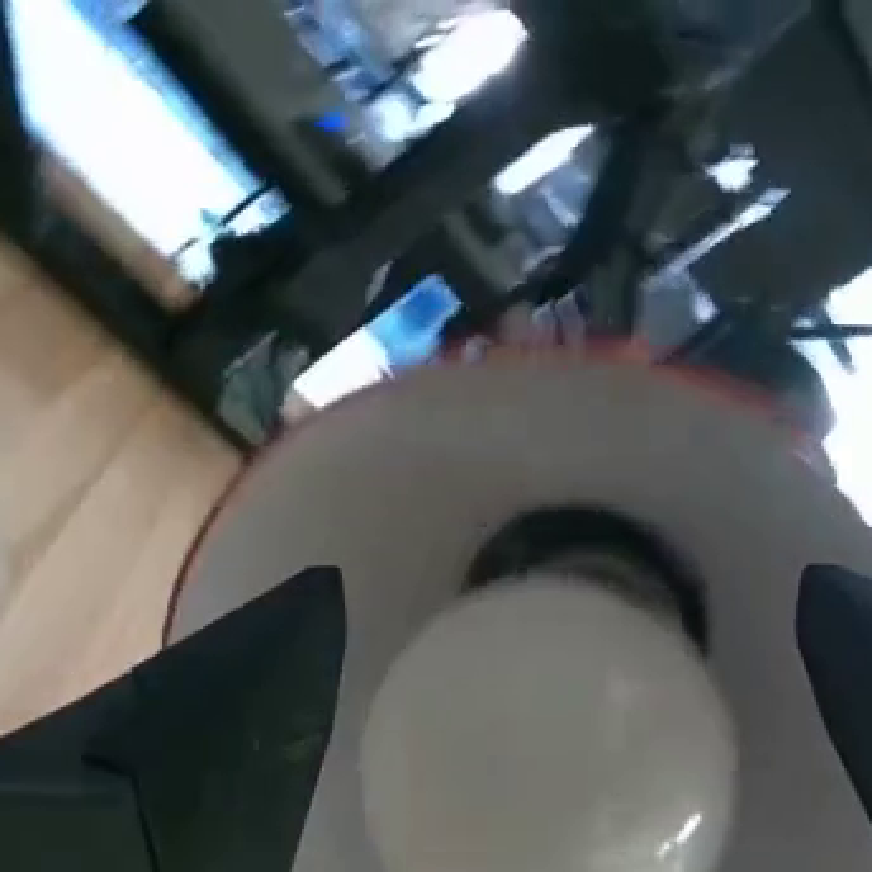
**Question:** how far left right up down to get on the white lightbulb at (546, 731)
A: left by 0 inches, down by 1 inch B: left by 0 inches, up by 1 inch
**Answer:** A: left by 0 inches, down by 1 inch

